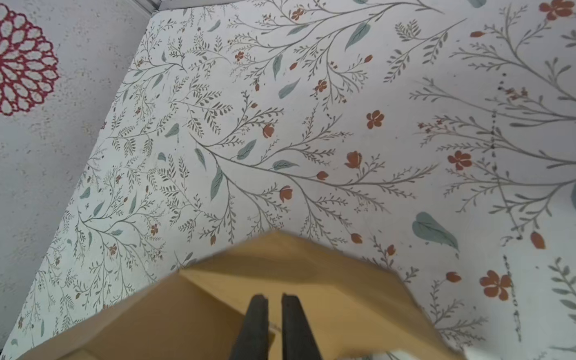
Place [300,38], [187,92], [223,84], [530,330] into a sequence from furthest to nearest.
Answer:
[187,92] → [223,84] → [300,38] → [530,330]

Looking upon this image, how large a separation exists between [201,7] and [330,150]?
36.0 cm

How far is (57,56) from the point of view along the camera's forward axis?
47.6 centimetres

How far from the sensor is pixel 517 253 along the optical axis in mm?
191

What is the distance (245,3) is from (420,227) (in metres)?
0.366

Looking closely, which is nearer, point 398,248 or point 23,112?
point 398,248

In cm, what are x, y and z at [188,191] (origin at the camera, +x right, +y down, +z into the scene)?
(-13.1, 1.3, 35.5)

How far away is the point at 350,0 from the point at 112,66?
51.7 centimetres

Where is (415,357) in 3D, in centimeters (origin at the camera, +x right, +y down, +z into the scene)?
(8.8, 11.4, 20.5)

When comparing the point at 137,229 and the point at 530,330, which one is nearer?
the point at 530,330

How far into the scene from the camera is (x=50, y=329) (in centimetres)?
43.1

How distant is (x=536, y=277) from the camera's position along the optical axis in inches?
7.28

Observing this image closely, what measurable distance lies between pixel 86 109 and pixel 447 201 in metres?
0.646

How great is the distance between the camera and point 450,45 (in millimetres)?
237

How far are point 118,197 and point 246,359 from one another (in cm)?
44.4

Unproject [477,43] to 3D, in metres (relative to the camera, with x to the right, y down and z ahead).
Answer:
(0.157, -0.106, 0.228)

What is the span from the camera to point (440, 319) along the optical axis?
0.667 feet

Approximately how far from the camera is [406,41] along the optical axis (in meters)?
0.257

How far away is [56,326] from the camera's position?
427 mm

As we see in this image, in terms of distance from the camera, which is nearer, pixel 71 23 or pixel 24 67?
pixel 24 67

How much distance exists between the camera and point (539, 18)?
0.211 meters

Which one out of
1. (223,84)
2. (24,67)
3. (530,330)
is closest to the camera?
(530,330)
